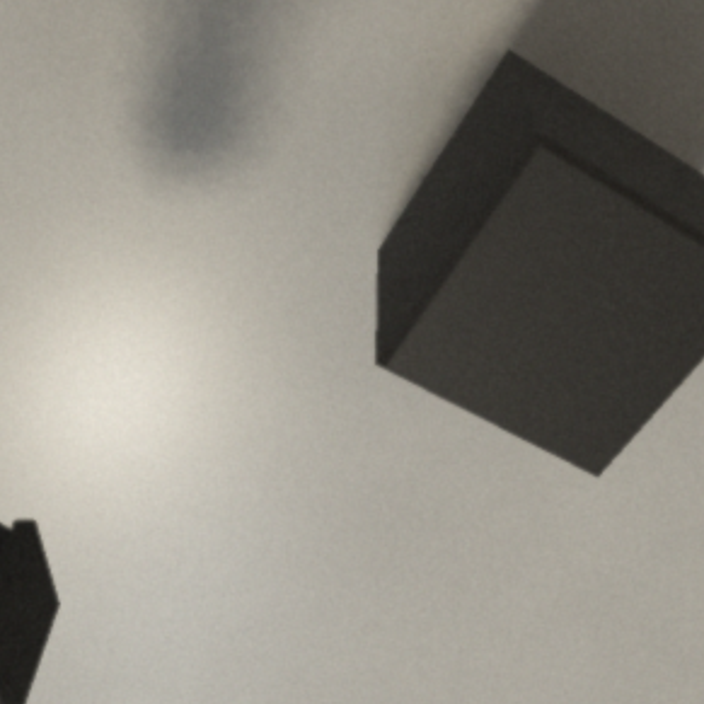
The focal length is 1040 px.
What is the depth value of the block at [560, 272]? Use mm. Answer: 111
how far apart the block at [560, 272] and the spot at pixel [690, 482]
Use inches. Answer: 2.7
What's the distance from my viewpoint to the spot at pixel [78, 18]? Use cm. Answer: 13.1
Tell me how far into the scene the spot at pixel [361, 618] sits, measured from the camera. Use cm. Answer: 18.2
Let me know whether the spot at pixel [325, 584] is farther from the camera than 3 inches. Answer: yes
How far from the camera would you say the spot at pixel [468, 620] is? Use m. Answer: 0.182
